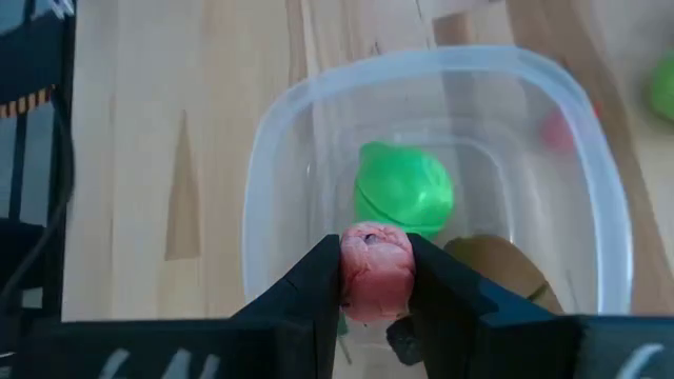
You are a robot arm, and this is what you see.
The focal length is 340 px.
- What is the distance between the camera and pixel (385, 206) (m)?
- About 0.164m
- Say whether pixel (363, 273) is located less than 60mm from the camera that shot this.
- No
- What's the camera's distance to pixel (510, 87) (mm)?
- About 198mm
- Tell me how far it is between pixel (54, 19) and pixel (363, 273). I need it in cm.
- About 41.0cm
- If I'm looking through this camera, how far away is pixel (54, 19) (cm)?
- About 32.2cm
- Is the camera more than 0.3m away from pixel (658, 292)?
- No
